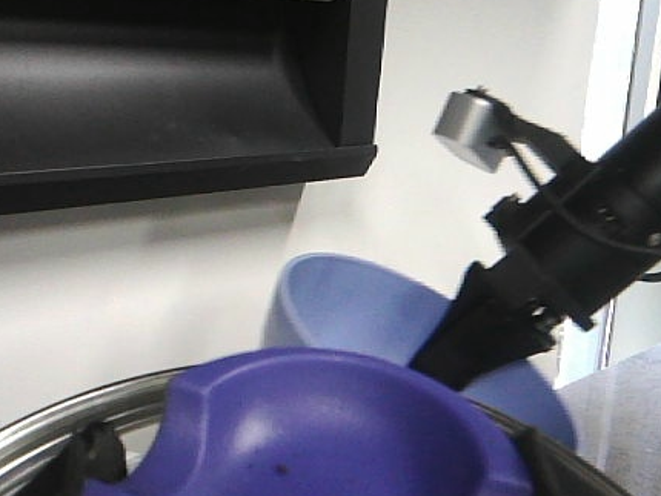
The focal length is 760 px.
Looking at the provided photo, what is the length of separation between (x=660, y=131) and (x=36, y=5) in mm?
315

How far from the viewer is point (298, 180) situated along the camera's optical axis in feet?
1.683

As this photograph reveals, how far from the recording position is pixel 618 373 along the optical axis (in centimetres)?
95.8

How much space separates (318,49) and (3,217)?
0.737ft

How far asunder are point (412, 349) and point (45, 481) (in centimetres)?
30.9

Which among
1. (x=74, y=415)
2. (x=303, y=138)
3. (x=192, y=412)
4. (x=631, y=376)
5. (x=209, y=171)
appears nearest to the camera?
(x=192, y=412)

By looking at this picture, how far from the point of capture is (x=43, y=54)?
1.338ft

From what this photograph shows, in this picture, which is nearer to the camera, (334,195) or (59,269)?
(59,269)

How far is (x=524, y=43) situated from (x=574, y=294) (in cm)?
44.4

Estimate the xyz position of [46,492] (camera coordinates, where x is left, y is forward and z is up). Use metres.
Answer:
(0.032, 0.085, -0.028)

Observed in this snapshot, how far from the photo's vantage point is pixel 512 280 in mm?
353

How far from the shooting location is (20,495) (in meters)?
0.084

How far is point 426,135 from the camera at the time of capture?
66.9cm

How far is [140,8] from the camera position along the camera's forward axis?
17.32 inches

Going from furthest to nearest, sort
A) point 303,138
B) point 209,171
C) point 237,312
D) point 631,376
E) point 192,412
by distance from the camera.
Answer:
point 631,376, point 237,312, point 303,138, point 209,171, point 192,412

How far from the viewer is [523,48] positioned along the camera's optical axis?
0.726m

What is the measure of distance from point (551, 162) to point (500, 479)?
0.283 meters

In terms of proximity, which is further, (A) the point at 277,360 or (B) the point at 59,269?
(B) the point at 59,269

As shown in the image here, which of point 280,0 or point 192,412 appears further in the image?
point 280,0

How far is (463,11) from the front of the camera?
2.174 feet

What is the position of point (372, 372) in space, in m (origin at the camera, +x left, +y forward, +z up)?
(-0.007, 0.119, -0.020)

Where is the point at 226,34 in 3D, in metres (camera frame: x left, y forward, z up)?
(0.065, 0.480, 0.134)
